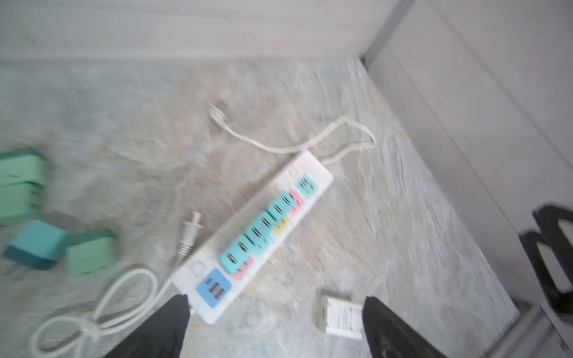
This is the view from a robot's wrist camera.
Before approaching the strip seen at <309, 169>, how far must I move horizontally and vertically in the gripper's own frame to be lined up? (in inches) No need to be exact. Move 2 inches to the right and 2 inches down.
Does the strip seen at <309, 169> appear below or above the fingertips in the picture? In the picture, the strip seen at <309, 169> is above the fingertips.
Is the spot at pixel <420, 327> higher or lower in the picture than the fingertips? In the picture, the spot at pixel <420, 327> appears lower than the fingertips.
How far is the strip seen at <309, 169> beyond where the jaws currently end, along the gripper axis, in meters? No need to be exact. The strip seen at <309, 169> is 0.28 meters ahead.
